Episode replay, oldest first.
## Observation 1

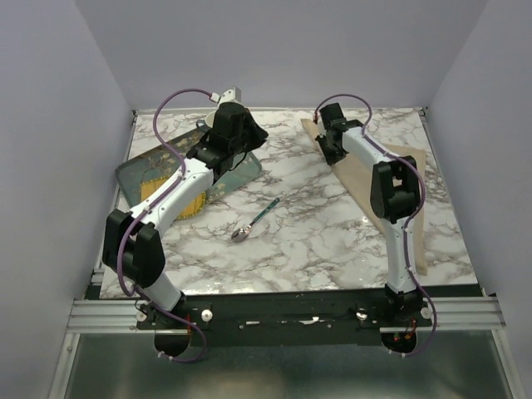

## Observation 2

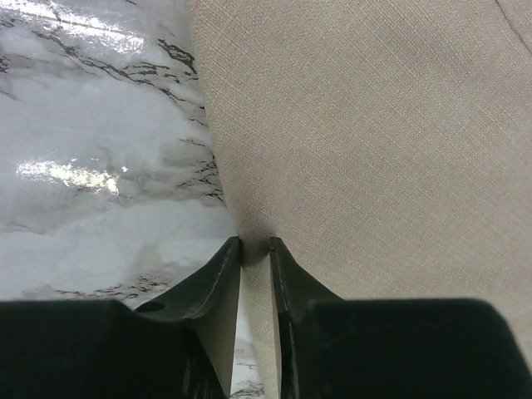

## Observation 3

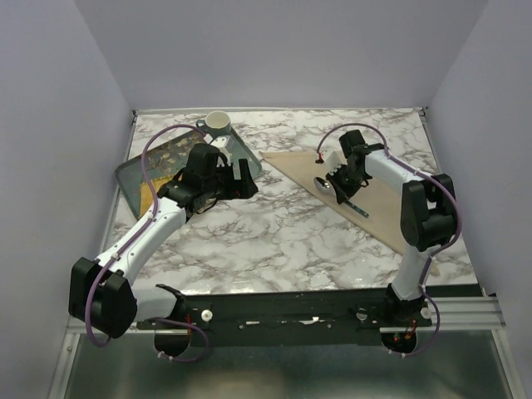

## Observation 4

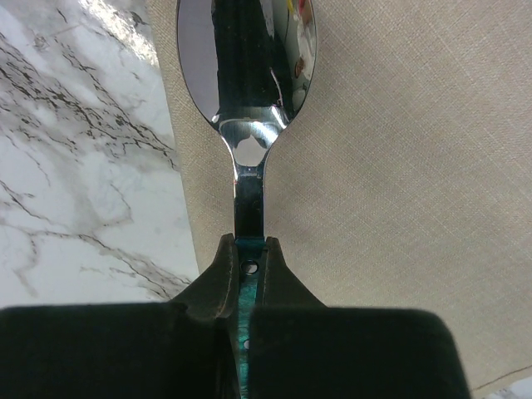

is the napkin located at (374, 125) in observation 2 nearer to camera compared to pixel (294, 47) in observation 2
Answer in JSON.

{"answer": false}

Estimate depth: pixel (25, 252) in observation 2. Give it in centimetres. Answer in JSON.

{"answer_cm": 14.3}

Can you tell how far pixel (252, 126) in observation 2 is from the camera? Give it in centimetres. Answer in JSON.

{"answer_cm": 13.5}

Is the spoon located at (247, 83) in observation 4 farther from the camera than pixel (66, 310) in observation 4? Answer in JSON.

{"answer": true}

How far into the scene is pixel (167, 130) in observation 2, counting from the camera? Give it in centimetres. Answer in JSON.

{"answer_cm": 13.2}

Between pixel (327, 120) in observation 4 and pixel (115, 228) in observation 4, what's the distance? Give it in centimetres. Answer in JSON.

{"answer_cm": 12.8}

